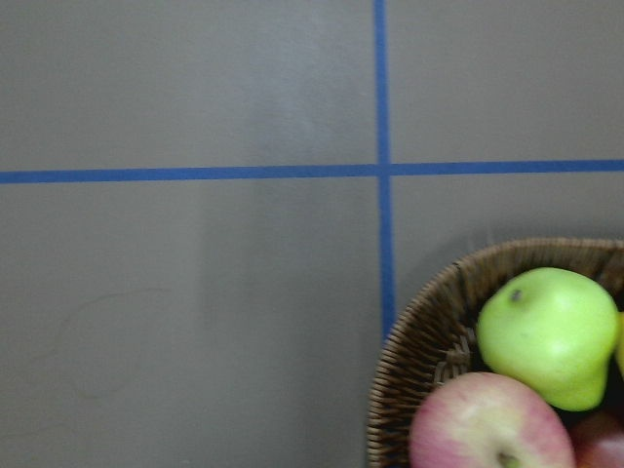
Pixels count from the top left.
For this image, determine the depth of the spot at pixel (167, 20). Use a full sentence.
The range from the camera to the spot at pixel (167, 20) is 0.37 metres.

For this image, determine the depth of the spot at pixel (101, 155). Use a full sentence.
The range from the camera to the spot at pixel (101, 155) is 0.34 metres.

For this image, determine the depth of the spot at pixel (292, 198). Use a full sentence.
The range from the camera to the spot at pixel (292, 198) is 0.33 metres.

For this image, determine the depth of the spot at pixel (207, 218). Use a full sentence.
The range from the camera to the spot at pixel (207, 218) is 0.33 metres.

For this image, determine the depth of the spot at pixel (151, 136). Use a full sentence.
The range from the camera to the spot at pixel (151, 136) is 0.34 metres.

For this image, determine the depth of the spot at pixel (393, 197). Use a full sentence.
The range from the camera to the spot at pixel (393, 197) is 0.34 metres.

